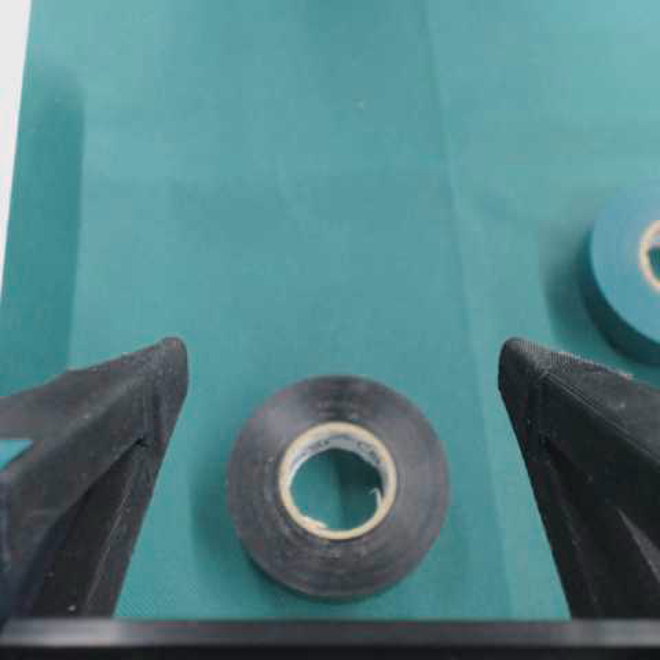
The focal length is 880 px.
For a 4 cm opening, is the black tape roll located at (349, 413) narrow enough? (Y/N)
N
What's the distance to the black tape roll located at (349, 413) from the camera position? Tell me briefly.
The distance between the lens and the black tape roll located at (349, 413) is 28.5 cm.
